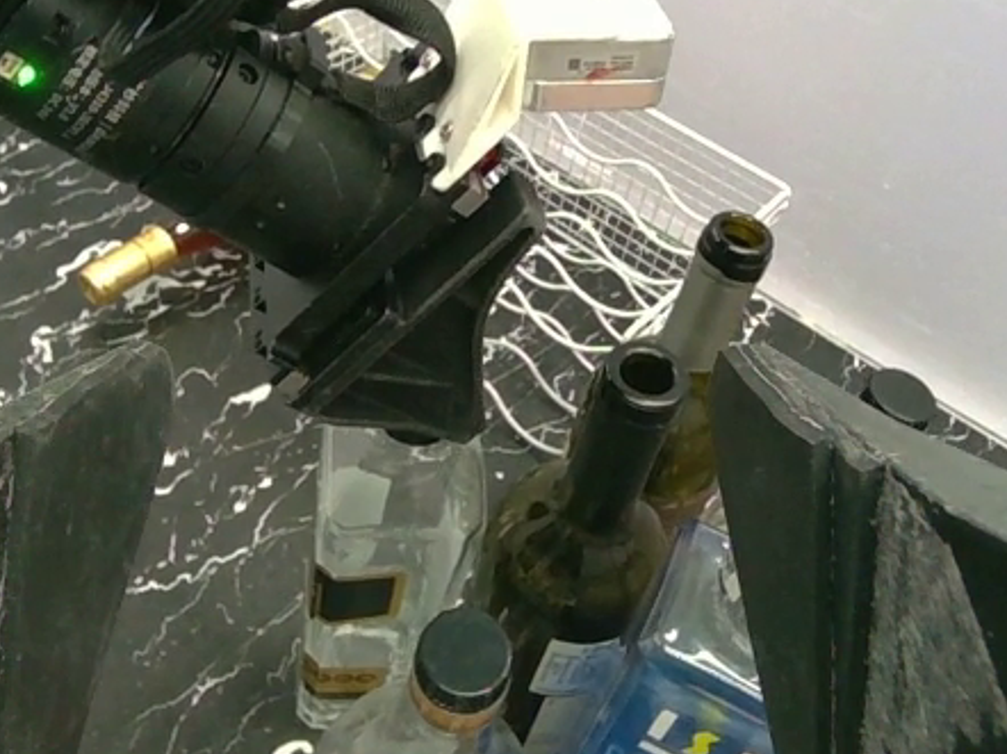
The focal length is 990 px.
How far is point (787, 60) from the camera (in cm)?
73.6
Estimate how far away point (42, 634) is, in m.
0.106
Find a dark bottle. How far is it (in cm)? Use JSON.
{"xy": [737, 238], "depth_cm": 40.1}
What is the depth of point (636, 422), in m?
0.327
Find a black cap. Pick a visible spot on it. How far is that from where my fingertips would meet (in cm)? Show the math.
Where the fingertips would meet: pixel (441, 364), depth ~ 14.9 cm
Black cap: pixel (461, 664), depth ~ 28.2 cm
Forward = object depth - fingertip depth = 28.2 - 14.9 = 13.3 cm
Right of the fingertips ~ -0.2 cm
Down from the fingertips ~ 10.2 cm
Straight-line distance = sqrt(forward**2 + right**2 + down**2) = sqrt(13.3**2 + (-0.2)**2 + 10.2**2) = 16.8 cm
